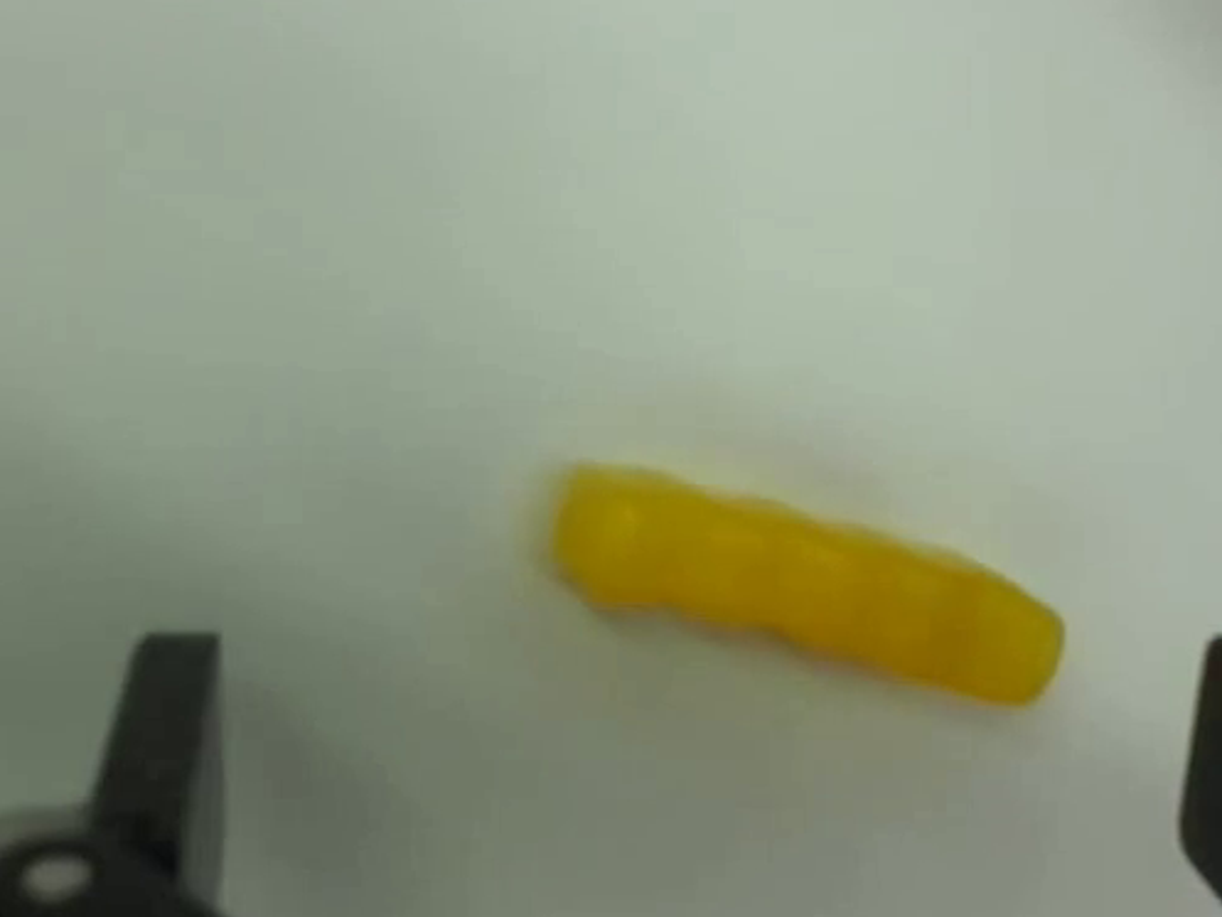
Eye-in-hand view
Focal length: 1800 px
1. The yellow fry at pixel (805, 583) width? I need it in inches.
0.5 inches.
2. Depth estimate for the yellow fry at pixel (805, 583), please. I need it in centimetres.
18.1 centimetres.
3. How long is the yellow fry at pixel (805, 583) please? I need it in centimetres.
5.5 centimetres.
